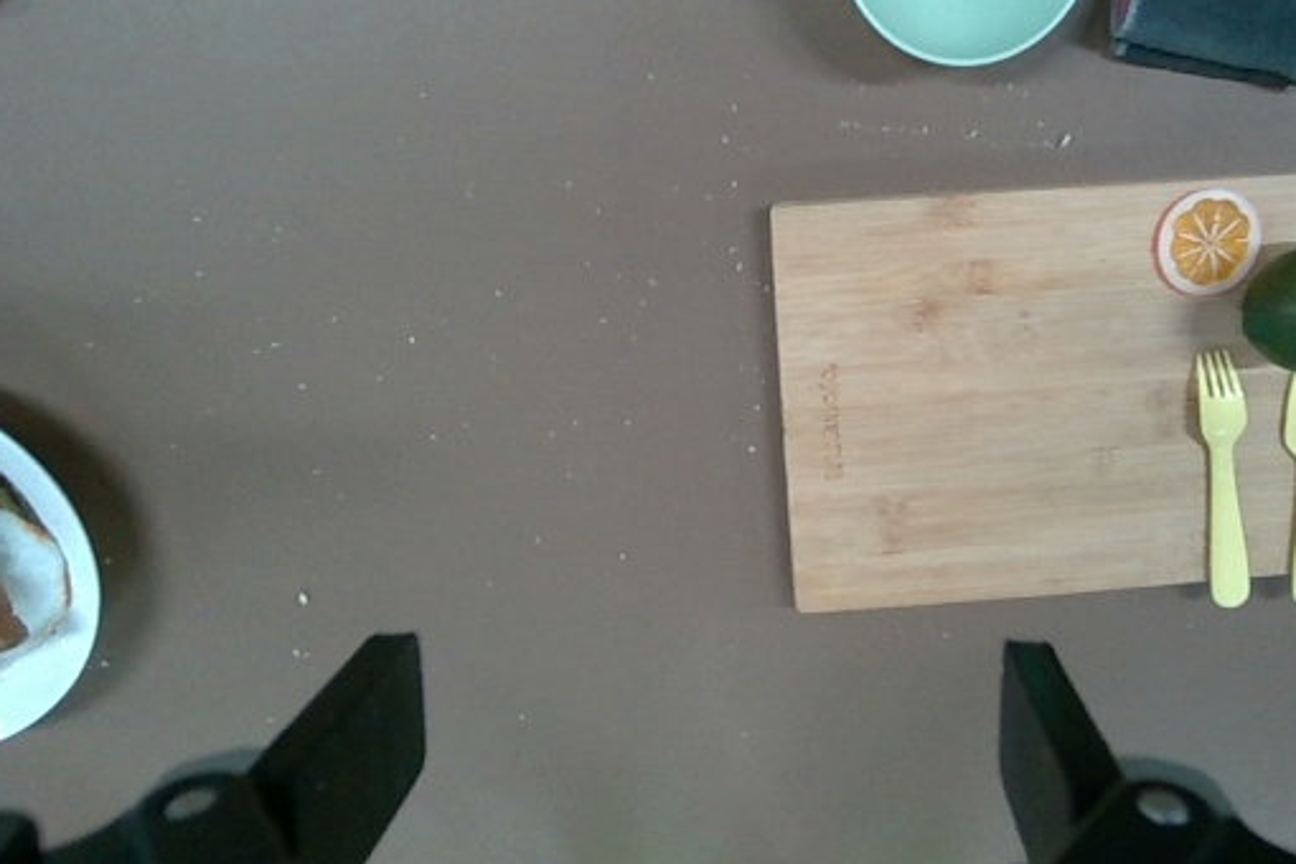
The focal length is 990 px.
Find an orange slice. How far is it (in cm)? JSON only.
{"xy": [1205, 245], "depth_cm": 52.0}
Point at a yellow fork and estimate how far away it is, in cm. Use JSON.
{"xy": [1223, 410], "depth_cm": 53.5}
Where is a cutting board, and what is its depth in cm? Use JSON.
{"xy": [992, 402], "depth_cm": 54.0}
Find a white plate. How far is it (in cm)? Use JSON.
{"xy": [13, 684], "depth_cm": 54.6}
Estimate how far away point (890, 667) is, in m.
0.593
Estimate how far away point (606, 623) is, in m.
0.579
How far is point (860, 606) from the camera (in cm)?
56.7
